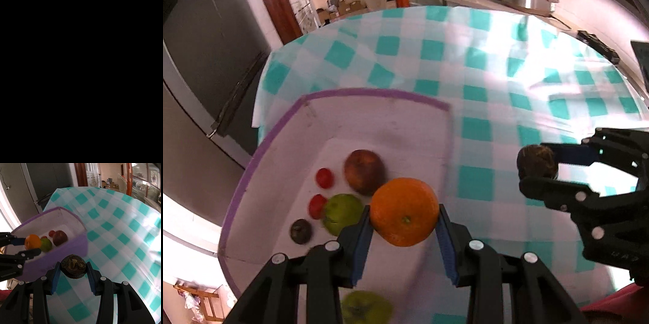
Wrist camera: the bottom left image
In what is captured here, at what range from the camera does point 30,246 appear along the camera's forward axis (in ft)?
0.440

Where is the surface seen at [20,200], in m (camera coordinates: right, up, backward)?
(-0.620, 0.465, -0.523)

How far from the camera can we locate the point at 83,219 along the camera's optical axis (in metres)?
0.419

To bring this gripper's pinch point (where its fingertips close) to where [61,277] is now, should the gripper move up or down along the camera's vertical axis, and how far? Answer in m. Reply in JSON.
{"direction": "down", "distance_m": 0.078}

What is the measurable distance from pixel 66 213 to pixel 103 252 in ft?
0.766

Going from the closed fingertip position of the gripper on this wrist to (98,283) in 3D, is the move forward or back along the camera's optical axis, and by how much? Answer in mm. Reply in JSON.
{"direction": "back", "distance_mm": 54}

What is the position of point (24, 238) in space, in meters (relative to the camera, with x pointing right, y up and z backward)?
(-0.131, 0.012, -0.143)

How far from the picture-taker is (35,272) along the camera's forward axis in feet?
0.621

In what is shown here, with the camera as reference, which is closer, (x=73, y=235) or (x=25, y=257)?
(x=25, y=257)

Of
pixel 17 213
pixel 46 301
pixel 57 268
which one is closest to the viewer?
pixel 46 301

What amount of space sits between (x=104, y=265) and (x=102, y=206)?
34.6 cm

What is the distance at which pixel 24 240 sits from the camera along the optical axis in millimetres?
145

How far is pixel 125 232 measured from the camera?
345 millimetres

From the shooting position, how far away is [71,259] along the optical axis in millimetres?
110

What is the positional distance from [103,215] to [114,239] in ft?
0.556

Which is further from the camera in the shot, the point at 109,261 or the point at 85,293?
the point at 109,261

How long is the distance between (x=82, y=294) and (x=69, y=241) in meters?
0.169

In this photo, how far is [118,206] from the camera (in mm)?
359

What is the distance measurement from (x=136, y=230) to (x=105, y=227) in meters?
0.179

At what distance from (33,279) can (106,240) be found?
0.328 metres

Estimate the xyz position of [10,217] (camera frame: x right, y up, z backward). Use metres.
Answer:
(-1.099, 0.425, -0.775)

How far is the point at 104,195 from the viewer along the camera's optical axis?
39.5 centimetres

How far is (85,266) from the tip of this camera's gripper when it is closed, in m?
0.027

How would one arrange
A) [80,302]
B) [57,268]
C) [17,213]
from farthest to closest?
[17,213], [80,302], [57,268]

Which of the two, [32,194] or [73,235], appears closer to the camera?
[73,235]

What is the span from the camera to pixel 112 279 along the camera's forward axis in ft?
0.722

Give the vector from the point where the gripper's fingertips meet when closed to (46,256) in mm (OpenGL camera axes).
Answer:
(-72, 6, -44)
